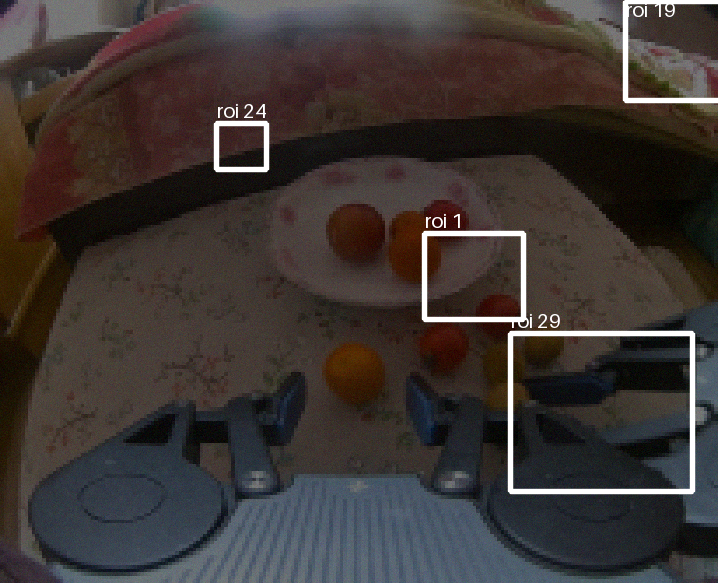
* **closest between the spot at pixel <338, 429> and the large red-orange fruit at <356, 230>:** spot at pixel <338, 429>
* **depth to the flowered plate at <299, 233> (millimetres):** 260
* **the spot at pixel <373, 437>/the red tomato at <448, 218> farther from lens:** red tomato at <448, 218>
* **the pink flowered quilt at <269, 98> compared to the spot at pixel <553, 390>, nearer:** spot at pixel <553, 390>
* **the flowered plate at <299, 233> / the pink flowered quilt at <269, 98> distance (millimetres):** 147
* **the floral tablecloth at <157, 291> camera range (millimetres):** 246
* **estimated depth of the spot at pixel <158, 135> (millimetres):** 261
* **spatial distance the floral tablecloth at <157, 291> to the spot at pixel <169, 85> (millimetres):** 204
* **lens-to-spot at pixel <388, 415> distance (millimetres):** 178
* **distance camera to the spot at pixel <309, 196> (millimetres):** 281
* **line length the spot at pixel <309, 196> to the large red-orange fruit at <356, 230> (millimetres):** 82
